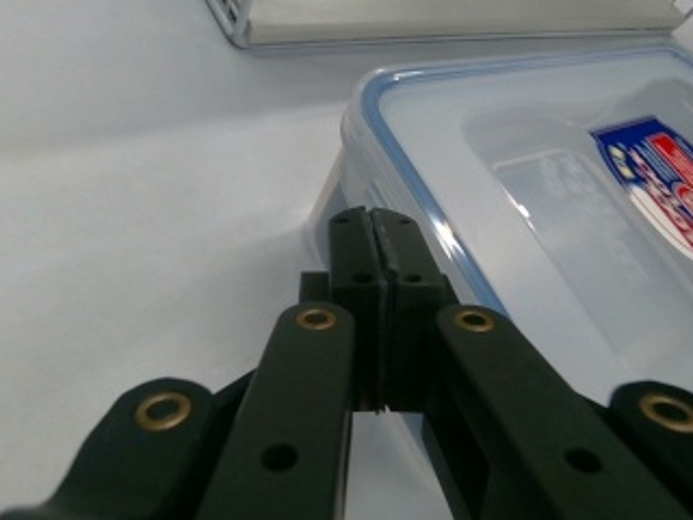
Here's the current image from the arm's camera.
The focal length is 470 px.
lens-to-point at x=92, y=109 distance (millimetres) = 170
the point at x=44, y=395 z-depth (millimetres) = 125
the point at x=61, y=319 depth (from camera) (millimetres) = 135
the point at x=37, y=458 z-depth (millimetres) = 118
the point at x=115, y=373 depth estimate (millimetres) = 134
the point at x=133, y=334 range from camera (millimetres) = 140
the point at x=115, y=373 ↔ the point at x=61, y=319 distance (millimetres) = 23
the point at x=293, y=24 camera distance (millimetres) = 212
